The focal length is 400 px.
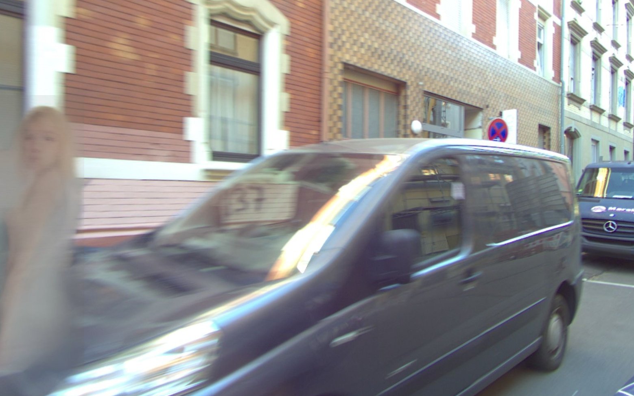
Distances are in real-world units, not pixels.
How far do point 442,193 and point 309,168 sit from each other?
0.96 metres

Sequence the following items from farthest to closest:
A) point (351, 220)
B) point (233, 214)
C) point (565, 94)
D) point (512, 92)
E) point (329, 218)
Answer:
point (565, 94) > point (512, 92) > point (329, 218) > point (351, 220) > point (233, 214)

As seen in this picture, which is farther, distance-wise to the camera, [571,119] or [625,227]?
[571,119]

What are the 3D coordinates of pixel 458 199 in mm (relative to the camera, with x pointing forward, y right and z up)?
(2632, 908, -10)

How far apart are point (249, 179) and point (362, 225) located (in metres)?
0.99

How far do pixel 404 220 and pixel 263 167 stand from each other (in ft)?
3.48

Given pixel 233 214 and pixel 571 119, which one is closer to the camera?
pixel 233 214

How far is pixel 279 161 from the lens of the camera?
9.12ft

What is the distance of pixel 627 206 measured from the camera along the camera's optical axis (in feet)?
27.4

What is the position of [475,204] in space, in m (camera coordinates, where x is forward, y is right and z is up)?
(2.55, 0.99, -0.04)

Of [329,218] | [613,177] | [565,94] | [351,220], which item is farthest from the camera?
[565,94]

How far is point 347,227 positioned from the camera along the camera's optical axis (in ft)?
11.2

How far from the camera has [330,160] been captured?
247 cm

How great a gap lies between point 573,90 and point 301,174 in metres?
16.9

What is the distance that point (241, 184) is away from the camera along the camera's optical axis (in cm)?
281

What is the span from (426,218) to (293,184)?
106 centimetres

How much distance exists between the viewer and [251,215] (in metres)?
2.23

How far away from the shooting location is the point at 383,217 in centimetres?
309

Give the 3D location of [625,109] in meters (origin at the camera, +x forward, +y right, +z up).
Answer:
(21.16, 15.87, 4.40)

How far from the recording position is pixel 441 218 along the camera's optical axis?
2.73 metres

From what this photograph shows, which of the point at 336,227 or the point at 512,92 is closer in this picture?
the point at 336,227

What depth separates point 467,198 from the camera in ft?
8.26

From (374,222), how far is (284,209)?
1149 mm
